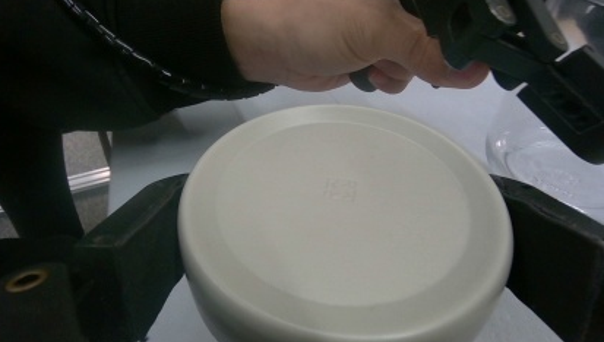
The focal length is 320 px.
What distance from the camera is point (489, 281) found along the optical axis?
0.199 feet

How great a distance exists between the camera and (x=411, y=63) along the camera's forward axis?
0.469 ft

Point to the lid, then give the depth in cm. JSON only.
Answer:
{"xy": [347, 215], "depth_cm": 7.2}

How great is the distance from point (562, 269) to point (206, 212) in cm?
7.6

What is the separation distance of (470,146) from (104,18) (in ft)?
0.891

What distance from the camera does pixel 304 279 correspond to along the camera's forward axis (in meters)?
0.062

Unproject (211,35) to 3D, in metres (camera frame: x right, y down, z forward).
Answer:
(-0.055, -0.083, 0.194)

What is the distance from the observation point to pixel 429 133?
0.091 m

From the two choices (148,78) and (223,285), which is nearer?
(223,285)

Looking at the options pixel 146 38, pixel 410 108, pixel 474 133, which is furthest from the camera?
pixel 410 108

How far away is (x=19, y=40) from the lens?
19.4 cm

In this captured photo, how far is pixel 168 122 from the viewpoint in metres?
0.285

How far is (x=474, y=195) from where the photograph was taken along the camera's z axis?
0.248 feet

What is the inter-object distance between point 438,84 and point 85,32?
8.03 inches

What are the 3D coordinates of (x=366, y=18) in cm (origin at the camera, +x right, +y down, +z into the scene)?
(3.1, -7.3, 15.1)

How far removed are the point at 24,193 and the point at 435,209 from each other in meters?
0.446

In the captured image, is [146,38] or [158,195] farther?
[146,38]

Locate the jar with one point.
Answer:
(552, 152)

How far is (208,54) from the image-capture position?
0.653 ft
